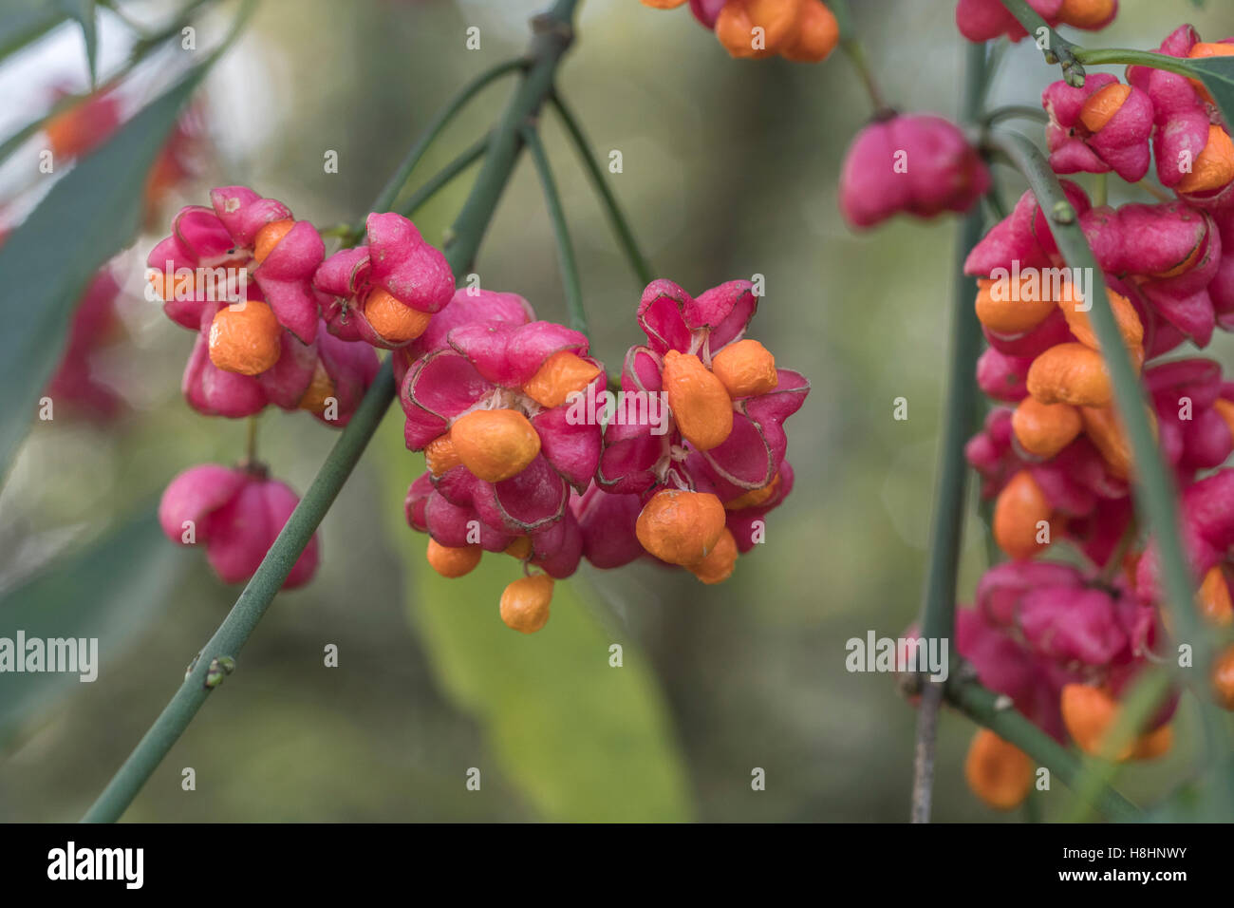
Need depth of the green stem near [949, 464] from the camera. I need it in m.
From the lens, the green stem near [949, 464] is about 0.148 m away.
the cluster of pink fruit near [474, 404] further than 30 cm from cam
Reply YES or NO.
NO
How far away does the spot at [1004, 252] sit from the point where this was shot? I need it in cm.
The estimated depth of the spot at [1004, 252] from the camera is 12.3 cm.
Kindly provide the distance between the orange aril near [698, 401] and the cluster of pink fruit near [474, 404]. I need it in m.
Straight-line distance, the orange aril near [698, 401] to the cluster of pink fruit near [474, 404]: 0.015 m.
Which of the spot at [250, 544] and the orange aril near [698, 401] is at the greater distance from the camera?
In this photo, of the spot at [250, 544] and the orange aril near [698, 401], the more distant one is the spot at [250, 544].
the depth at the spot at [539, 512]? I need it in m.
The distance from the camera to the spot at [539, 512] is 0.114 m.
